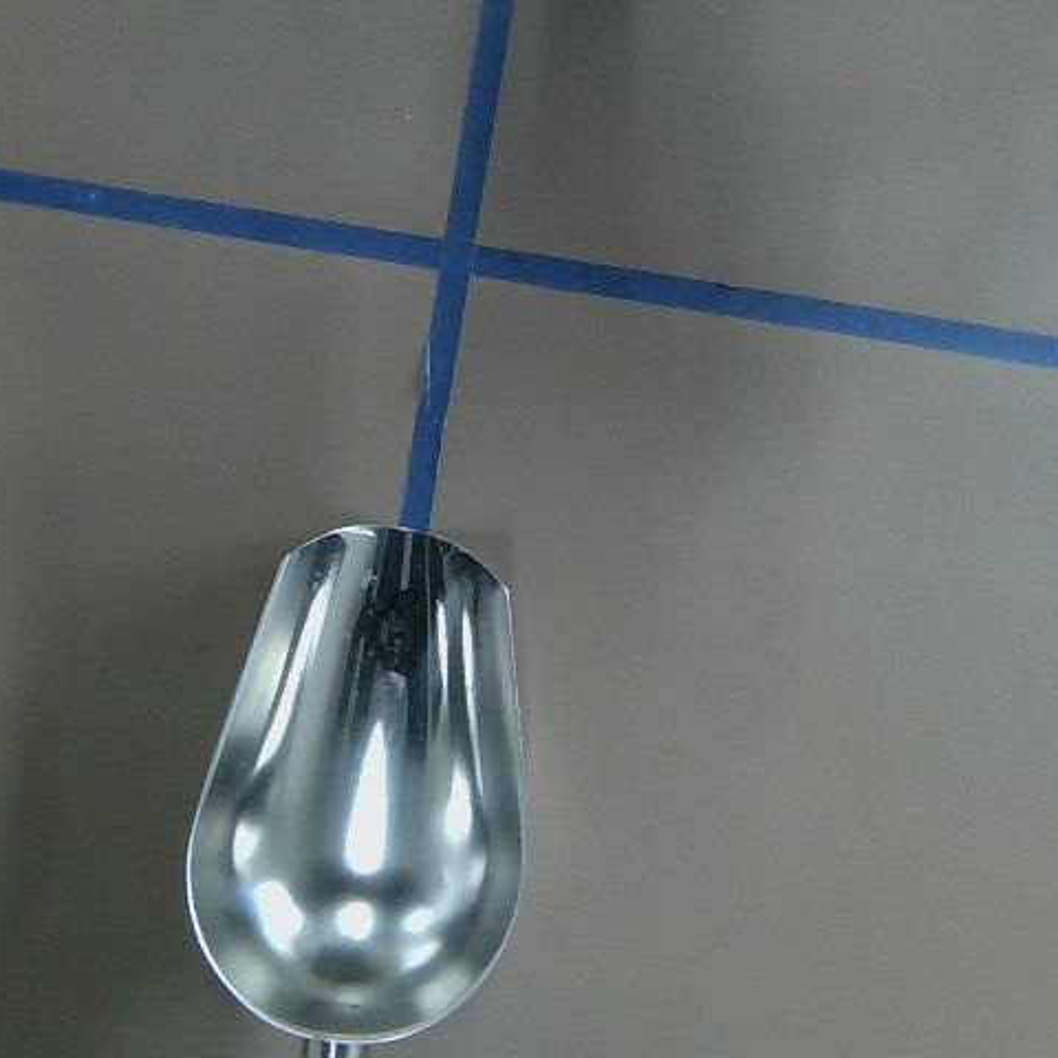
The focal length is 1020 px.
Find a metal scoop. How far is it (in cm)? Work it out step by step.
Location: (355, 827)
Endpoints: (203, 791), (521, 791)
Apparent span = 521 - 203 = 318 px
Physical span ≈ 9.5 cm
Distance from the camera = focal length · physical span / apparent span = 1020 · 9.5 / 318 = 30.5 cm
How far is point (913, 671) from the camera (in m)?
0.33
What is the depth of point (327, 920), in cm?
29.8
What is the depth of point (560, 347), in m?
0.33
